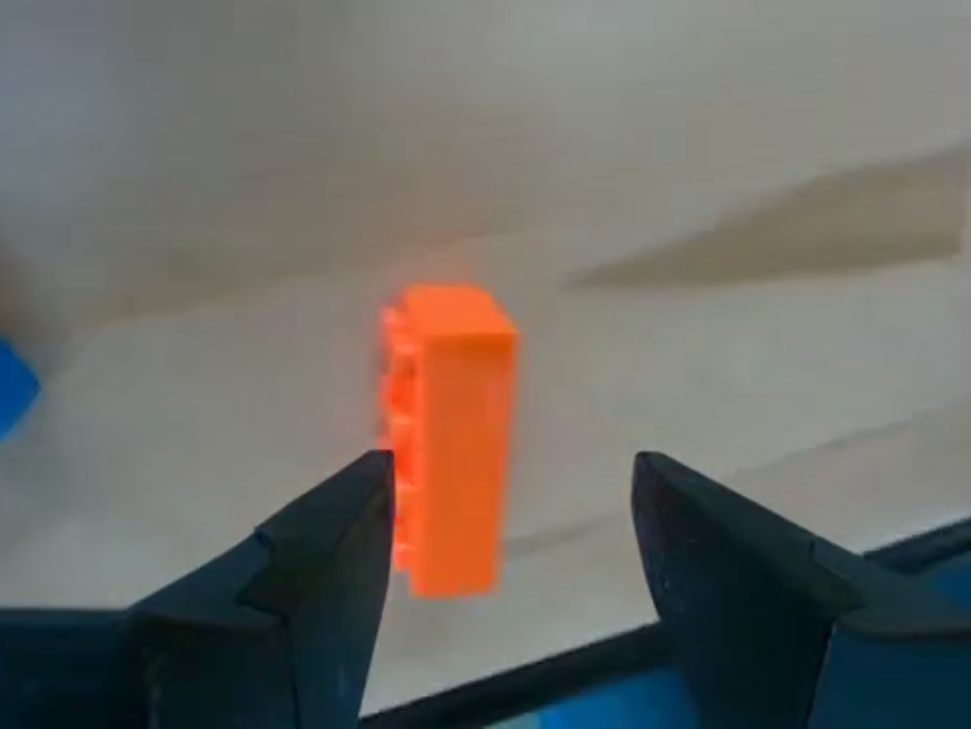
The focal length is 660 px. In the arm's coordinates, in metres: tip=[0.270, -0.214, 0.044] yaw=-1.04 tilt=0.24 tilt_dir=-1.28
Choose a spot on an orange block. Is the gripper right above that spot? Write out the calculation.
Orange block: at (454, 430)
Spot straight below the gripper: (497, 437)
Offset right in the image ≈ -0.008 m
Offset up in the image ≈ 0.002 m
Image right, in the arm's axes = (cos(yaw), sin(yaw)) = (cos(-1.04), sin(-1.04)) = (0.506, -0.862)
Image up, in the arm's axes = (-sin(yaw), cos(yaw)) = (0.862, 0.506)
Move = offset right × image right + offset up × image up = -0.008 × (0.506, -0.862) + 0.002 × (0.862, 0.506) = (-0.002, 0.008) m
Goal = tip + move = (0.270, -0.214) + (-0.002, 0.008) = (0.268, -0.206) m
Length of the move = √((-0.002)² + 0.008²) = 0.008 m
Lined up (within 0.02 m)? 0.008 < 0.02, so yes
